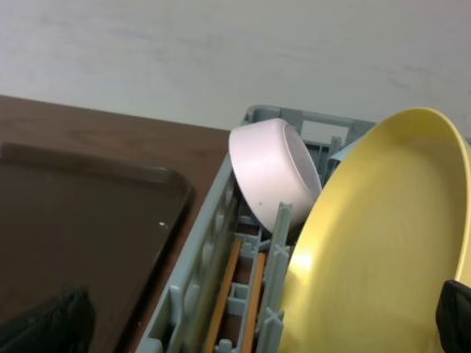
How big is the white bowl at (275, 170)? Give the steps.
Physical size: about 10.2 cm
Opposite edges: (251, 124), (300, 222)
Apparent size = sqrt((300 - 251)^2 + (222 - 124)^2) = 110 px
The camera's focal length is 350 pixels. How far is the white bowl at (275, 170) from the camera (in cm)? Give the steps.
Depth = focal length * physical size / apparent size = 350 * 10.2 / 110 = 32.5 cm
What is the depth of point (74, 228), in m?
0.356
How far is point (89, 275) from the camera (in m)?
0.307
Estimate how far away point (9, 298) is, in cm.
27.6
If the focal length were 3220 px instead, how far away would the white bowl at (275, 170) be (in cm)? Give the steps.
Depth = focal length * physical size / apparent size = 3220 * 10.2 / 110 = 298.6 cm
